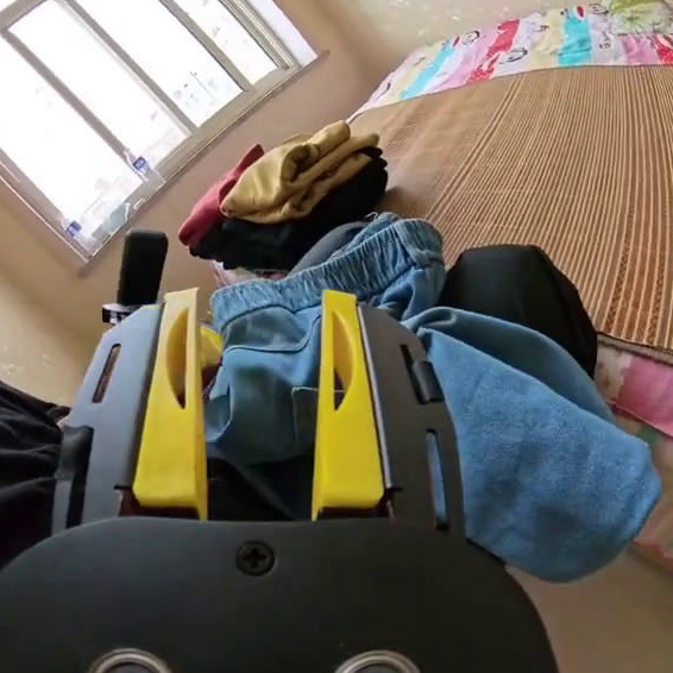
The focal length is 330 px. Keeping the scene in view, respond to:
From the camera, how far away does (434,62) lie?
1.24 m

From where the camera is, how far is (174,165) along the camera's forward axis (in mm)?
1437

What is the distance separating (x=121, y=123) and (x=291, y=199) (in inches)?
59.49

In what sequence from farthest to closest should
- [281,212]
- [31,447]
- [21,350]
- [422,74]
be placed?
[422,74] > [21,350] > [281,212] > [31,447]

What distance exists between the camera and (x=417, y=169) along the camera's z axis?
75.8cm

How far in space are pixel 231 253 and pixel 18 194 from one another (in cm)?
127.1

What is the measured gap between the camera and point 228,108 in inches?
62.59

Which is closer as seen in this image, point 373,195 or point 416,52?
point 373,195

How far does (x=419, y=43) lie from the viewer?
58.44 inches

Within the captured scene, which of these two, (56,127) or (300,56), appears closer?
(56,127)

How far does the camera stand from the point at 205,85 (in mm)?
1481

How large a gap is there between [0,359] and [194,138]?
4.898 feet

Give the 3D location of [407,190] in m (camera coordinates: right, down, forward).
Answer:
(0.176, -0.328, 0.729)

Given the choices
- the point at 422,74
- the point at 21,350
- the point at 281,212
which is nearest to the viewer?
the point at 281,212

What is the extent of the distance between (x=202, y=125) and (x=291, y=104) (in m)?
0.54

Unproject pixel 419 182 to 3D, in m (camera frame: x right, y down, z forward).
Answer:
(0.206, -0.347, 0.724)

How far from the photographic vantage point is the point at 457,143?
72.9 centimetres

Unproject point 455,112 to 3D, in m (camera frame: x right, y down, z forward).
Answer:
(0.389, -0.633, 0.830)

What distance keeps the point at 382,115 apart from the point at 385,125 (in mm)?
136

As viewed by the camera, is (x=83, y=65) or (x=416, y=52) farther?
(x=416, y=52)

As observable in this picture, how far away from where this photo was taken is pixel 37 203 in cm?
108.3

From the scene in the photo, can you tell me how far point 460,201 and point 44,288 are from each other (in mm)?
1705

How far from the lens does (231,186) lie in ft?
2.39
